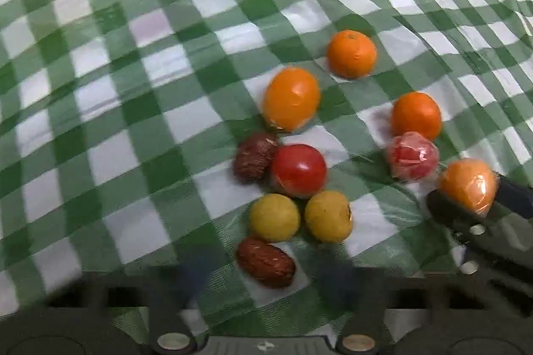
the wrapped orange fruit at (291, 99) camera distance - 7.1 inches
the wrapped orange fruit at (291, 99) est. width - 1.3 inches
closest to lens, the red tomato at (299, 170) or the green checked cloth at (108, 60) - the red tomato
the dark red date at (265, 264) maximum length - 1.3 inches
width (the red tomato at (299, 170)) - 1.2 inches
the wrapped red fruit at (412, 155) distance to camera - 6.6 inches
estimated width of the dark red date at (265, 264) - 0.8 inches
the dark red date at (265, 264) z-depth - 6.0 inches
